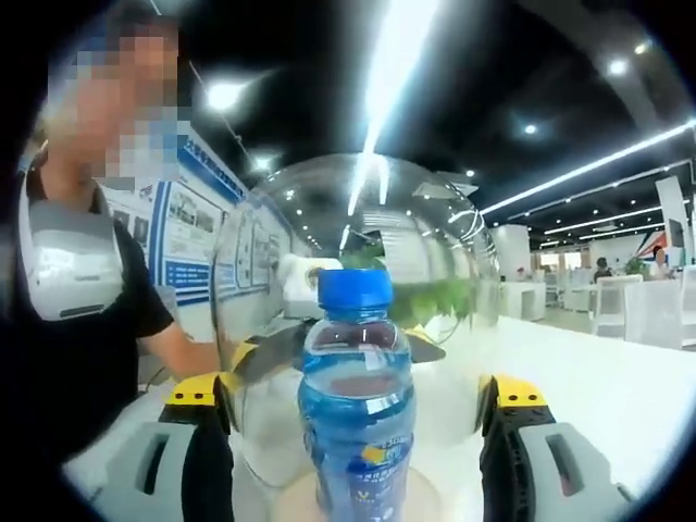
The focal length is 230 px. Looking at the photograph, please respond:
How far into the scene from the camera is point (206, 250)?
2.294m

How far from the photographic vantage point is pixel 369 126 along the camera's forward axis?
8.059ft

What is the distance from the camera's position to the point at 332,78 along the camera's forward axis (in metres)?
1.712

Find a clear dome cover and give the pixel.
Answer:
[435, 250]

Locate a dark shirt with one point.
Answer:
(77, 326)

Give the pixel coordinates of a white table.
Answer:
[610, 369]

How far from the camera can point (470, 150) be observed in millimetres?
2658

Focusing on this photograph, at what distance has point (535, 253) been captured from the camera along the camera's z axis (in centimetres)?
483.8

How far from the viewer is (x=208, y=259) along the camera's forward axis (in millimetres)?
2348

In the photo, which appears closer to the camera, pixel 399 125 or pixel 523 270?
pixel 399 125

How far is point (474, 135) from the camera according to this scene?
7.657 feet

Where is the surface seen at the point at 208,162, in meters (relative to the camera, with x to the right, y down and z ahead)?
(-1.804, -1.282, 2.139)

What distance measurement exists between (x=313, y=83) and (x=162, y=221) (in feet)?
6.477

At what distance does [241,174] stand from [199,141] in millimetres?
1303

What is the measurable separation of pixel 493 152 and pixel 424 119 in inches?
47.03

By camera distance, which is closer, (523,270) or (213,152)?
(213,152)

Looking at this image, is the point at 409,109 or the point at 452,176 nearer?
the point at 409,109

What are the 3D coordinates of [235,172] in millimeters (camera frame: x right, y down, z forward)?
(-1871, -1476, 2955)

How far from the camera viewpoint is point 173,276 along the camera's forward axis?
1.640 metres

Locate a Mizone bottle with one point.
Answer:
[358,408]

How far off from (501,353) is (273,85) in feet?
9.115
